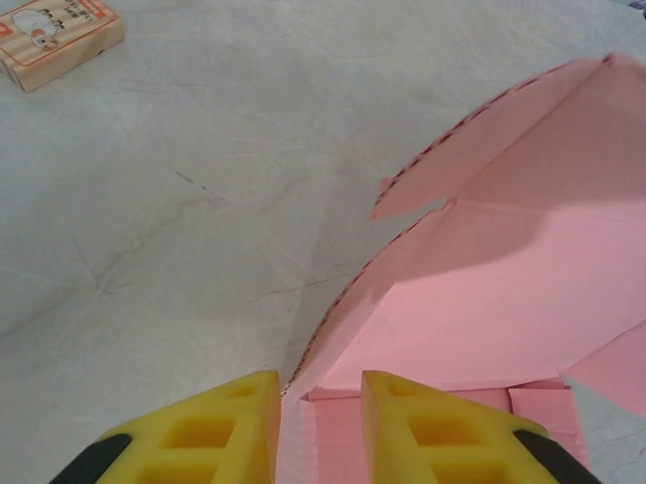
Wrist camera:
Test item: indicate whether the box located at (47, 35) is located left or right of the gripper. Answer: Left, I think.
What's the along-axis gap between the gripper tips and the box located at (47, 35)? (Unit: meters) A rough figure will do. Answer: About 0.14 m along the axis.
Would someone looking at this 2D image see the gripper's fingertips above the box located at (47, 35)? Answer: No.
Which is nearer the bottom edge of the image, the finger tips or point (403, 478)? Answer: Point (403, 478) is closer to the bottom edge than the finger tips.
